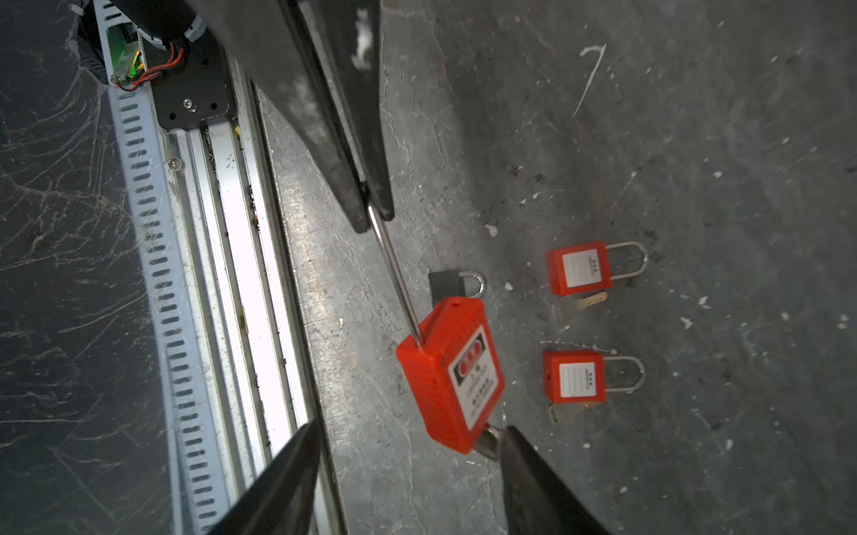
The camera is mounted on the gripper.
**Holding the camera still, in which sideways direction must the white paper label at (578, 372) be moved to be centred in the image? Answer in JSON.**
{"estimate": "left"}

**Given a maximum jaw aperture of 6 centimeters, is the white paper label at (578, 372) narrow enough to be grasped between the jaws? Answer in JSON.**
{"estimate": true}

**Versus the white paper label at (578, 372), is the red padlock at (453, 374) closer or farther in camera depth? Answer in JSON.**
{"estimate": "closer"}

